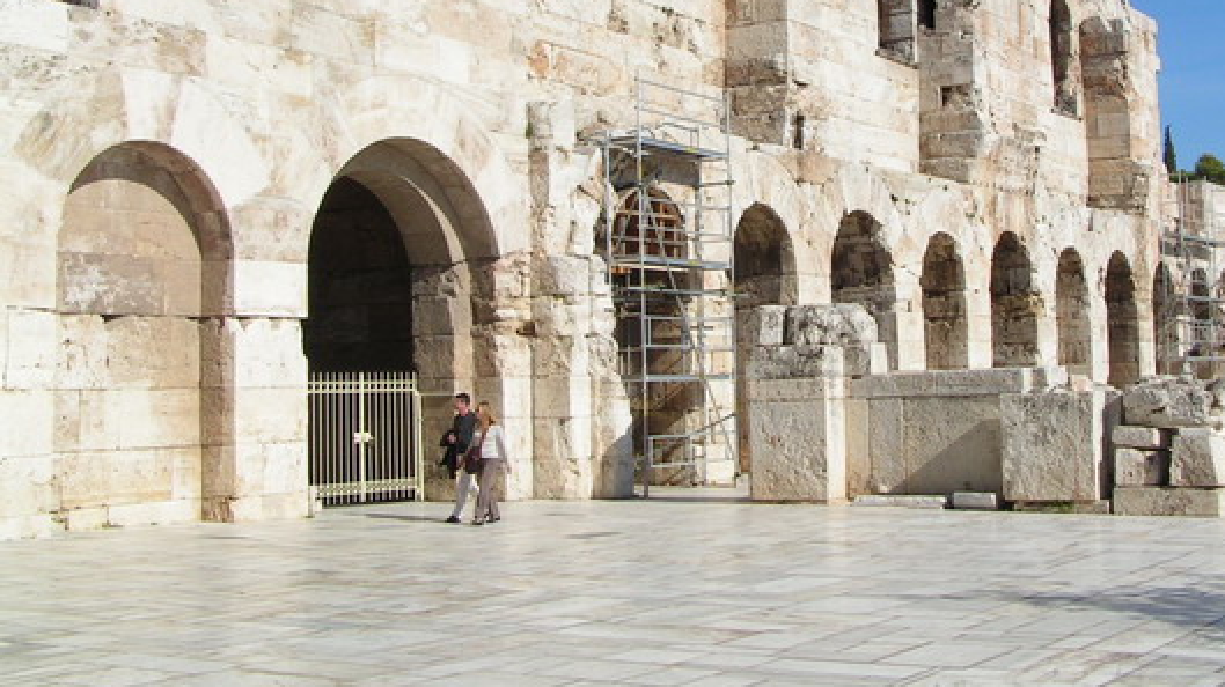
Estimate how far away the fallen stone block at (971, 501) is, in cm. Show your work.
Endpoints: (948, 500), (999, 501)
True span ≈ 40.9 cm
Span in pixels = √((999 - 948)² + (501 - 500)²) = 51 px
Focal length ≈ 1650 px
Depth = focal length · true span / span in pixels = 1650 · 40.9 / 51 = 1323.2 cm
